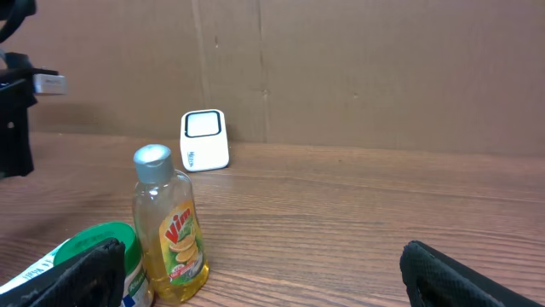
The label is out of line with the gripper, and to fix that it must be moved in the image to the right.
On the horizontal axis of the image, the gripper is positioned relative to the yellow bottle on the right.
